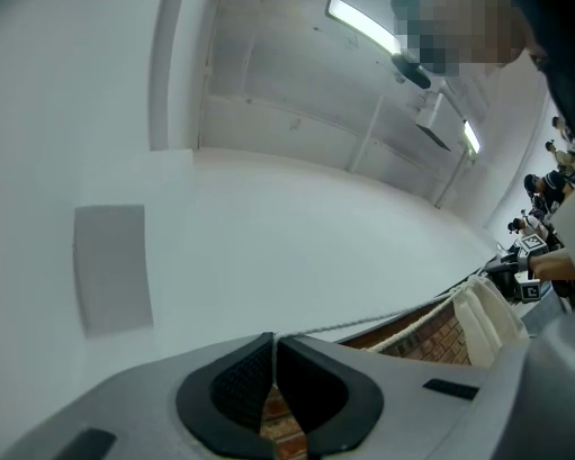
Input: I need to know which is nearer the camera, the spot at (383, 278) or the spot at (186, 260).
Output: The spot at (186, 260).
Input: How far away from the viewer does the spot at (235, 110) sit? I need it in cm.
Output: Around 133.3 cm.
Input: The spot at (168, 335) further away than the spot at (376, 252)?
Output: No.
Input: From where this photo was taken, how far away is the spot at (165, 334)? I need it in cm.
Output: Around 25.2 cm.
Input: How much is the distance from the spot at (254, 307) to the spot at (165, 334)? I need it in cm.
Output: Around 20.7 cm.
